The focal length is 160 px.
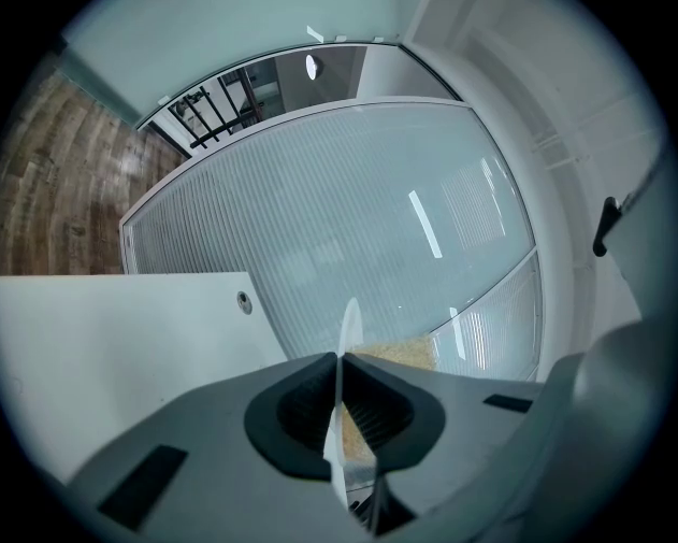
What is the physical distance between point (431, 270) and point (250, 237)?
2.267 ft

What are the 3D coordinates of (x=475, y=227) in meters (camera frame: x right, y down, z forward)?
(0.644, -0.205, 0.620)

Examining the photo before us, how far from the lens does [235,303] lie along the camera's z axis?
1.139 feet

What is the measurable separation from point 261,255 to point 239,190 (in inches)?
10.85

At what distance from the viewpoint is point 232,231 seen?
1.696 feet

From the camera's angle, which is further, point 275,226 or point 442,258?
point 442,258

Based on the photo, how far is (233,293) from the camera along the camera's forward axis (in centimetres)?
35.6

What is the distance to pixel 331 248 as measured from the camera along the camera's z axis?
553mm

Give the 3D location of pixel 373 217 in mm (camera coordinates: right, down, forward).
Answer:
(126, -197, 568)

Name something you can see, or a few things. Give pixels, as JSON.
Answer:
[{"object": "plate", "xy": [347, 318]}]

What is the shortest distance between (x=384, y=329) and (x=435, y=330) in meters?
0.23

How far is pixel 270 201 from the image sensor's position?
1.744 feet

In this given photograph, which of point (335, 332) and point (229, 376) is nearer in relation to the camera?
point (229, 376)

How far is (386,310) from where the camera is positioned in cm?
57.3

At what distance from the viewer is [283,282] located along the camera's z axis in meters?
0.54

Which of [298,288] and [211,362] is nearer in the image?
[211,362]

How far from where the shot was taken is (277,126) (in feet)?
1.74

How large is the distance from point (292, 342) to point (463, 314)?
0.72 m
